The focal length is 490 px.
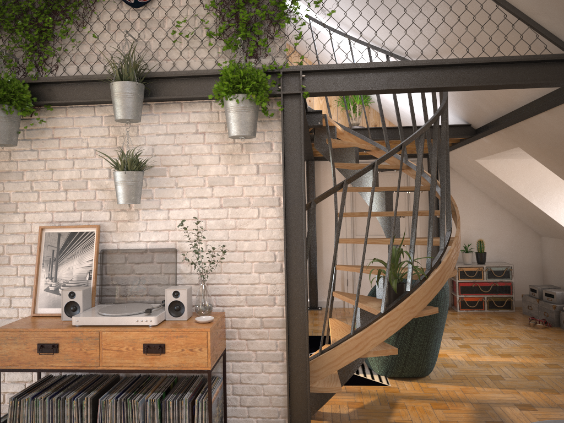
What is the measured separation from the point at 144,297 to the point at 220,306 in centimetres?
50

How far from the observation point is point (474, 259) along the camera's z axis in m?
7.65

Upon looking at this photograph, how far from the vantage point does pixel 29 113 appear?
3.23 meters

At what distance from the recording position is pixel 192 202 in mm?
3220

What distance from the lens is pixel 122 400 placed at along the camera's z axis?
2773 millimetres

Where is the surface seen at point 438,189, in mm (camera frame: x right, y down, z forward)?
(1430, -9, 4468)

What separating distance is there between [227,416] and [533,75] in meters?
2.90

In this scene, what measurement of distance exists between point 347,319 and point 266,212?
429cm

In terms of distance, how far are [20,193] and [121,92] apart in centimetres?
106

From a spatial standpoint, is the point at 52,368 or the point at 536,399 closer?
the point at 52,368

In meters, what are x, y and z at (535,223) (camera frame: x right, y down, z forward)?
(3.72, 0.49, 7.15)

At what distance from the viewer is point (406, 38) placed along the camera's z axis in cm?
457

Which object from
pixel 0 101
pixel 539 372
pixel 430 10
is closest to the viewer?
pixel 0 101

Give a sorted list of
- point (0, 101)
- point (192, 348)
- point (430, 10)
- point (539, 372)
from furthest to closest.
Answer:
1. point (539, 372)
2. point (430, 10)
3. point (0, 101)
4. point (192, 348)

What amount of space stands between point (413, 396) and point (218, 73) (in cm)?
309

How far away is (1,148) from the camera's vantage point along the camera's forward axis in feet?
11.0

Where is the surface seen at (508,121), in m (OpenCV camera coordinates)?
(2.03, -0.62, 4.39)

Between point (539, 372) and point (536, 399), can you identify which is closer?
point (536, 399)

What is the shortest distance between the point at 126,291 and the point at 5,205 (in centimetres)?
103

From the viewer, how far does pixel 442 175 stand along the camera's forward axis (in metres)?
3.81

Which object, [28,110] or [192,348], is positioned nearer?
[192,348]

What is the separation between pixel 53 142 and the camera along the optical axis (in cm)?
331

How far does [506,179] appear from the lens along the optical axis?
6.42 metres
